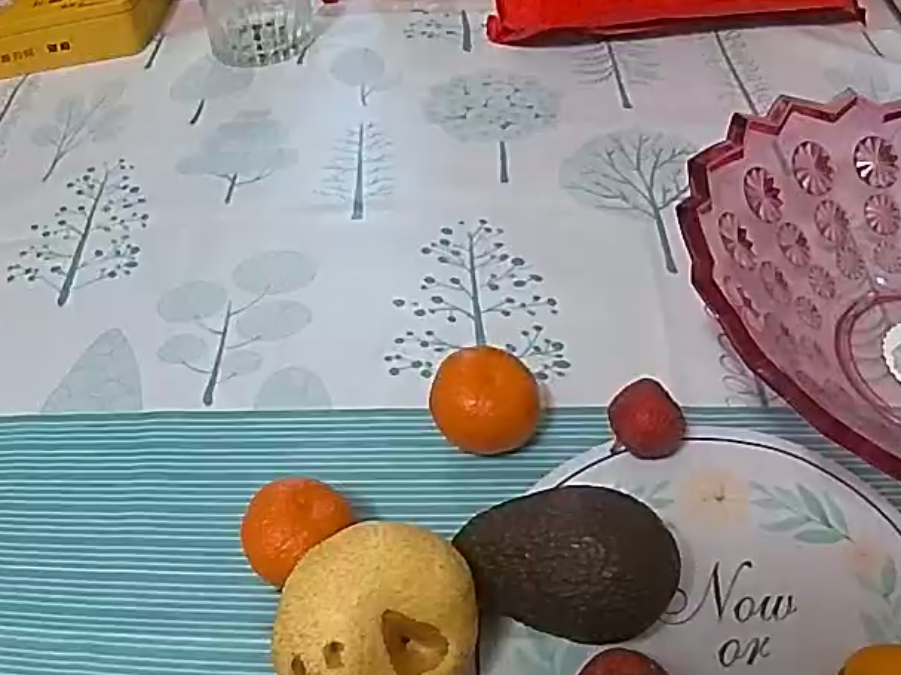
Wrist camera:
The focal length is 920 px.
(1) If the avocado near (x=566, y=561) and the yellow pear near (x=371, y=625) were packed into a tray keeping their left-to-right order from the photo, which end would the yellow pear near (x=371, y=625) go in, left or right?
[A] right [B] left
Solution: [B]
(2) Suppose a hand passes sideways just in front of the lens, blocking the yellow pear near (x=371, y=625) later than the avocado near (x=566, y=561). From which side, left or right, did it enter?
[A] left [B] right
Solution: [B]
